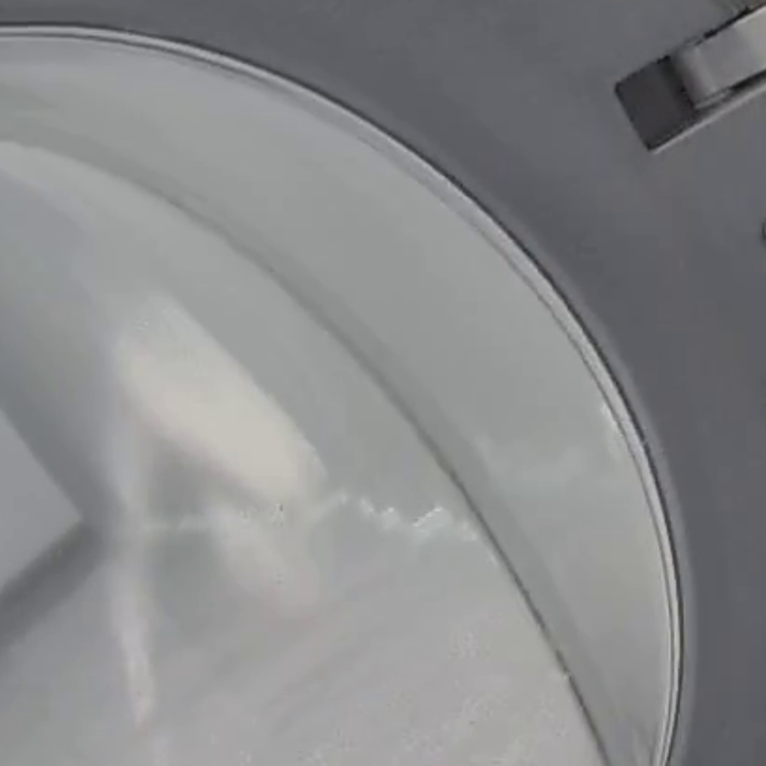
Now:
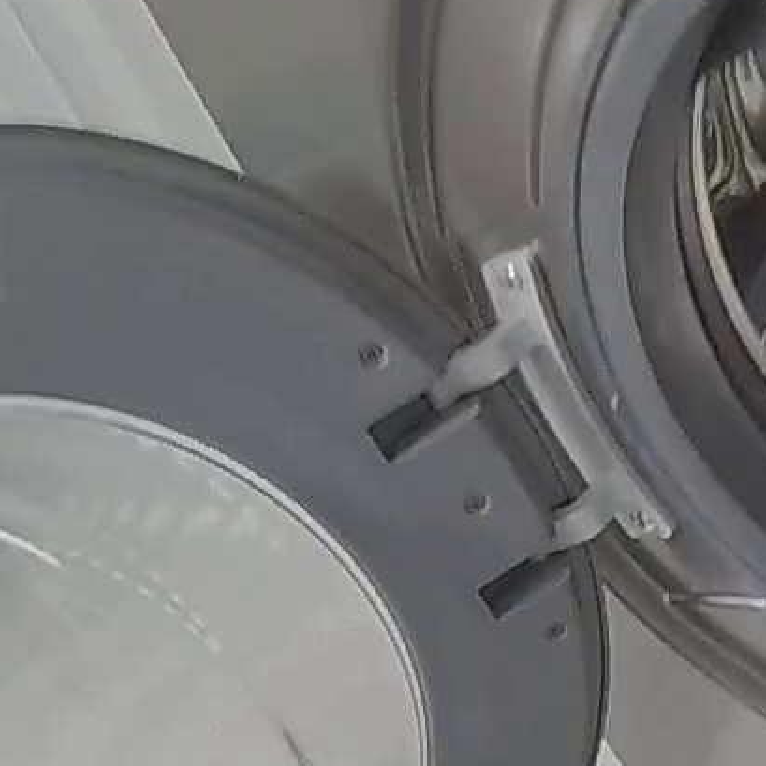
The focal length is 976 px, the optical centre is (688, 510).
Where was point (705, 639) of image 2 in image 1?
out of view
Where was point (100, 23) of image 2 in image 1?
out of view
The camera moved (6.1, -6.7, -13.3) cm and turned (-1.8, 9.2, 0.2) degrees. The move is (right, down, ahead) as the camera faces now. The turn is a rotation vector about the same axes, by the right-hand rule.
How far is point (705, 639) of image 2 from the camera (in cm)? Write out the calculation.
Same point in image 1: out of view, so can't triangulate
Depth: about 43.3 cm
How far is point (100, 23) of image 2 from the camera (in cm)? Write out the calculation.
Same point in image 1: out of view, so can't triangulate
Depth: about 95.4 cm
